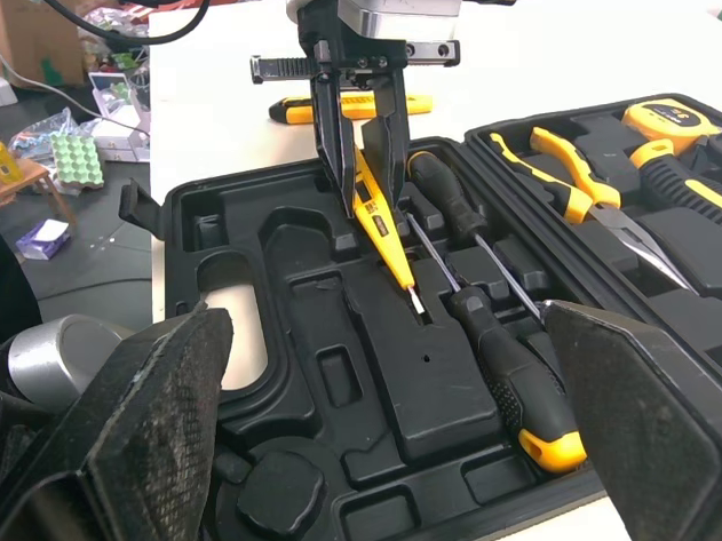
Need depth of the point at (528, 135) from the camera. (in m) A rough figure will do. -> Along the camera's viewing axis, the point at (528, 135) is 0.32 metres out.
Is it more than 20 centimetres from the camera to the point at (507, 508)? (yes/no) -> No.
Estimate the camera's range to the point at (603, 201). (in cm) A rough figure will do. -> From the lens, the point at (603, 201) is about 25 centimetres away.
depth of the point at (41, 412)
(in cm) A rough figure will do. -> The z-distance from the camera to the point at (41, 412) is 29 centimetres.
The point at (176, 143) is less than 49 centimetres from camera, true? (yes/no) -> Yes.
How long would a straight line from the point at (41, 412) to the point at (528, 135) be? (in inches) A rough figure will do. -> The distance from the point at (41, 412) to the point at (528, 135) is 15 inches.
